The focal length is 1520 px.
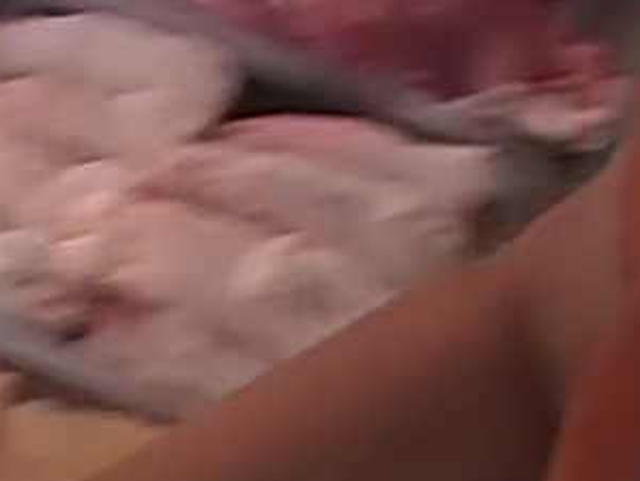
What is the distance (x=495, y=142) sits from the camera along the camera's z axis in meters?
0.994

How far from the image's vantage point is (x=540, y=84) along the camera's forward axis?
39.49 inches

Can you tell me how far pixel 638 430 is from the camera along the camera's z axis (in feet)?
0.935

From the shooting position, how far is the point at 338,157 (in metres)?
0.936

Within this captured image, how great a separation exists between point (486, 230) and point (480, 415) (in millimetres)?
557

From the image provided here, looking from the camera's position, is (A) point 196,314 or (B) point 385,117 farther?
(B) point 385,117

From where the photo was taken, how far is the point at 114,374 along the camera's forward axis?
839 mm

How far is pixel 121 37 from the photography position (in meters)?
1.004

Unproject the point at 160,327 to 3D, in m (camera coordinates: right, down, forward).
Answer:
(-0.090, 0.049, 0.849)

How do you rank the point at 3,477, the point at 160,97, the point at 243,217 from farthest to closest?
the point at 160,97 → the point at 243,217 → the point at 3,477

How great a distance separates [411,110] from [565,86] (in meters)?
0.101

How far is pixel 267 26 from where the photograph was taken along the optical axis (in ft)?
3.346

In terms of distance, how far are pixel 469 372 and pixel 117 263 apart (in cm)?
47.9

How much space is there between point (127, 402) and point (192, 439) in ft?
1.428

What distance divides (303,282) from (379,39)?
270mm

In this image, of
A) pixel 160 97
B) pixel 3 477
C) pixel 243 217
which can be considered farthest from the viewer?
pixel 160 97

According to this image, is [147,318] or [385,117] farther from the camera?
[385,117]

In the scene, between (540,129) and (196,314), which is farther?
(540,129)

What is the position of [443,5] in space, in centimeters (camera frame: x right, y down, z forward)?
(8.2, -15.7, 102.4)

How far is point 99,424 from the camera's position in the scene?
2.673 ft

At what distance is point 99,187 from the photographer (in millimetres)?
893

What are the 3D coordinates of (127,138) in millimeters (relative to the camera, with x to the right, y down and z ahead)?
(-120, -64, 947)

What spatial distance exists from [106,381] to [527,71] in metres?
0.361
